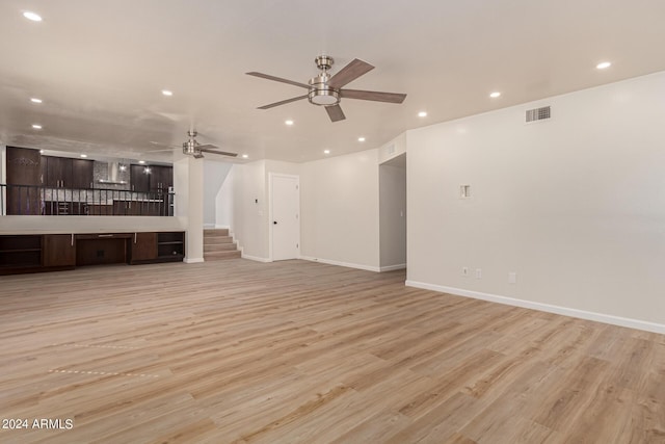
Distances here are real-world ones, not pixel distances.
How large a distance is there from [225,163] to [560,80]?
8.62m

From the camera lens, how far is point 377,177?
691 centimetres

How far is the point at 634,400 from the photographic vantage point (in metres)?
2.09

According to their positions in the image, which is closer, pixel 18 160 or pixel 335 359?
pixel 335 359

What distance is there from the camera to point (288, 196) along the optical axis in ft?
28.8

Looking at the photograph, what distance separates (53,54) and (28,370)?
2.78 m

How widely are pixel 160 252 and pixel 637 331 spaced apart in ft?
30.2

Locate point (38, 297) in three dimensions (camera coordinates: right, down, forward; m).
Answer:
(-4.19, 1.08, 4.59)

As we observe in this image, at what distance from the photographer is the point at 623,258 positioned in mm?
3516

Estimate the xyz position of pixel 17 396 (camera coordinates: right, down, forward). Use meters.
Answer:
(-2.02, 1.12, 2.05)

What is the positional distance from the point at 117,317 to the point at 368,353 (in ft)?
9.64

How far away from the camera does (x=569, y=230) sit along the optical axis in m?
3.86

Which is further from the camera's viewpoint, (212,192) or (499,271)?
(212,192)

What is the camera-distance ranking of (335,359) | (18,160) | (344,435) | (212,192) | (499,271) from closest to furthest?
(344,435)
(335,359)
(499,271)
(18,160)
(212,192)

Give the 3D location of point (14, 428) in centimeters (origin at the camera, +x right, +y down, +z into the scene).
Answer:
(-174, 113, 175)

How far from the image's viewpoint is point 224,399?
2.05 meters

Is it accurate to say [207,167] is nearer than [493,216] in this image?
No

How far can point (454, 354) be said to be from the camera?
9.02 ft

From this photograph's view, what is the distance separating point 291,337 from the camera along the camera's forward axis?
311 centimetres

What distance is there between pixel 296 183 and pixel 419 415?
756 centimetres

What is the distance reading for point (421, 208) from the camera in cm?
540

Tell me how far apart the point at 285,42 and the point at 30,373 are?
128 inches

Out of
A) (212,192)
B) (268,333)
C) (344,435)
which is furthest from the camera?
(212,192)
